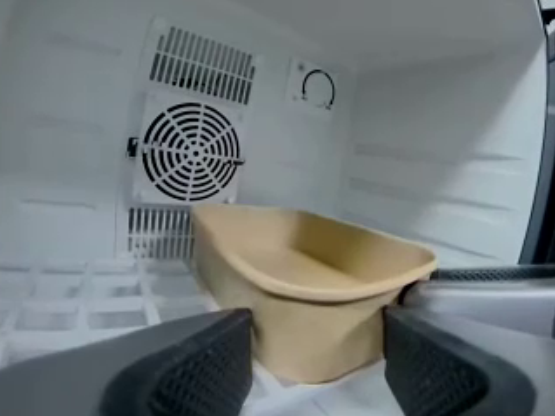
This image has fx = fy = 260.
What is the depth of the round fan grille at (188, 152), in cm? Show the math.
Actual span ≈ 7.8 cm
Opposite edges: (143, 152), (239, 152)
Apparent span = 239 - 143 = 96 px
Distance = focal length × actual span / apparent span = 260 × 7.8 / 96 = 21.1 cm
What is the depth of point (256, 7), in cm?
20.4
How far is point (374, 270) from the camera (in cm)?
14.7
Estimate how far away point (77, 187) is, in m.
0.154
